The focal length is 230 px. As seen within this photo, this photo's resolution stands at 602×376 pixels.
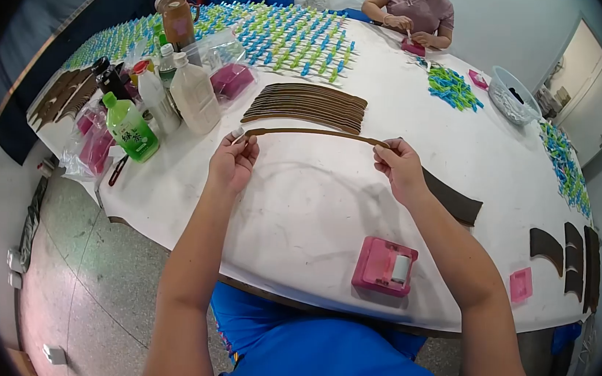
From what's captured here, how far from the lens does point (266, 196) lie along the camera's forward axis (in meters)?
0.463

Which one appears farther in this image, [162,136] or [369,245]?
[162,136]

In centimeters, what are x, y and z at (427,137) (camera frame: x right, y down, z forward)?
(35.6, -14.4, 55.1)

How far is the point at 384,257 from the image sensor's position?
1.254 feet

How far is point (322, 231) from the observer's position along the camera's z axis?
435 millimetres

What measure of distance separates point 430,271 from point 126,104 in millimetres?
757

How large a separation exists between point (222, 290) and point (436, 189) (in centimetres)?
58.0

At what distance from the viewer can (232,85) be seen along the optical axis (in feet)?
1.797

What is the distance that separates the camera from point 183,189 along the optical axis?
45.7 centimetres

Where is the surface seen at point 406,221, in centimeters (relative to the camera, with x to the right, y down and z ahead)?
(22.9, 7.3, 44.7)

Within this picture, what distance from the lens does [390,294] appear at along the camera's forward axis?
0.361 m

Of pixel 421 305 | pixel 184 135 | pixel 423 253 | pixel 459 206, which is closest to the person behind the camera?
pixel 421 305

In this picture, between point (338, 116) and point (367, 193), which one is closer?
point (367, 193)

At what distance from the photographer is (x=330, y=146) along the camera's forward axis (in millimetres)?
529

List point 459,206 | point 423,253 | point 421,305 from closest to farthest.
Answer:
point 421,305 → point 423,253 → point 459,206

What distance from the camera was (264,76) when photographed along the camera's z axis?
62.2 cm

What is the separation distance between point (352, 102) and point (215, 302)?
631 mm

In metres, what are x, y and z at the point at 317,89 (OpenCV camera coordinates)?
(0.045, -0.282, 0.598)

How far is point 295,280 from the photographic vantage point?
0.394m

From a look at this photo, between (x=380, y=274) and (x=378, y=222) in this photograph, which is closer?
(x=380, y=274)

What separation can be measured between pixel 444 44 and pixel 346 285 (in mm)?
1116

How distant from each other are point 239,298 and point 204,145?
0.378 m

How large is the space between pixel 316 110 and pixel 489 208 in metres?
0.551
